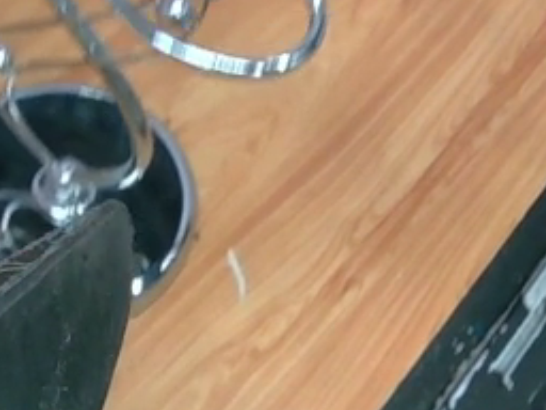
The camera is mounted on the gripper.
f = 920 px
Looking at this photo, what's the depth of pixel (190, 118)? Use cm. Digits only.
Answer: 57.8
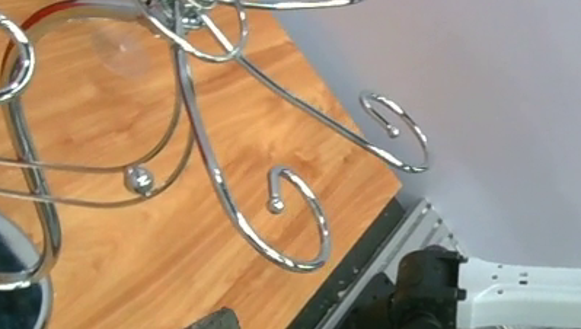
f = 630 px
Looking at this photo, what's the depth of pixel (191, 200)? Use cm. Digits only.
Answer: 65.9
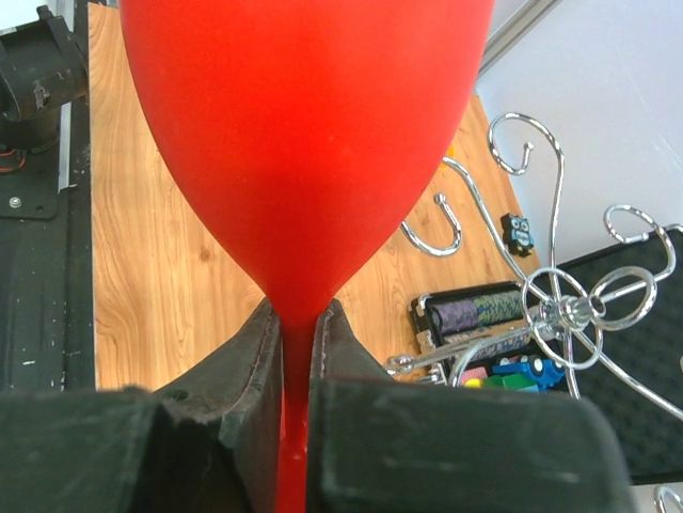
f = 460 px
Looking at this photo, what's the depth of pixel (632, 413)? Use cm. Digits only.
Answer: 63.1
